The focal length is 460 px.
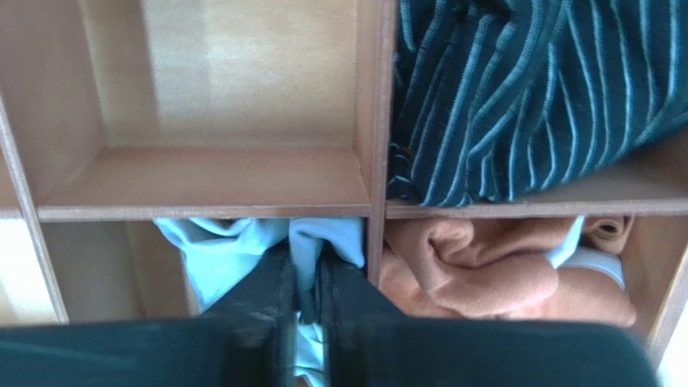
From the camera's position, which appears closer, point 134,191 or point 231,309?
point 231,309

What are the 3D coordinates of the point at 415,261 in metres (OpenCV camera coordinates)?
(0.018, 0.017, 0.120)

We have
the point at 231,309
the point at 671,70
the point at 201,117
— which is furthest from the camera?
the point at 201,117

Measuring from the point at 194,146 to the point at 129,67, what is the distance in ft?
0.10

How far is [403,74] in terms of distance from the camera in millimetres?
110

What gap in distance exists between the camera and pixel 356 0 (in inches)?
5.34

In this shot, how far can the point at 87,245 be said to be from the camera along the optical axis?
5.24 inches

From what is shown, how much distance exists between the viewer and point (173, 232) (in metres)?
0.12

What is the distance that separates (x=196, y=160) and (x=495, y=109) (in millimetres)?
86

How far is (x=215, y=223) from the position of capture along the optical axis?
4.78 inches

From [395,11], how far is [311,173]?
0.168ft

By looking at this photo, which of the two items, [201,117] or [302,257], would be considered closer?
[302,257]

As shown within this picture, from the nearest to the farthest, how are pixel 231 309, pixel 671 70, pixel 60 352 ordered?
pixel 60 352 → pixel 231 309 → pixel 671 70

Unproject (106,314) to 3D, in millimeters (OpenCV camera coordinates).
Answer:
(-78, 40, 145)

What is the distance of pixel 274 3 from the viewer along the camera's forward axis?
0.439 feet

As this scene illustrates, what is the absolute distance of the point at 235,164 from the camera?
135mm

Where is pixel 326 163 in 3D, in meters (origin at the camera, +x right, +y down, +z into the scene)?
(-0.006, -0.009, 0.137)

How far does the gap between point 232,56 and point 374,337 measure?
0.12 metres

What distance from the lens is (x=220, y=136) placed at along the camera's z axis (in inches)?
5.82

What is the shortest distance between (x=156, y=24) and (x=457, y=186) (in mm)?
98

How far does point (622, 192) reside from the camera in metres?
0.12

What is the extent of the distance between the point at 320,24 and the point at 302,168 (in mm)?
44

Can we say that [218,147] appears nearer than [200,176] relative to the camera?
No
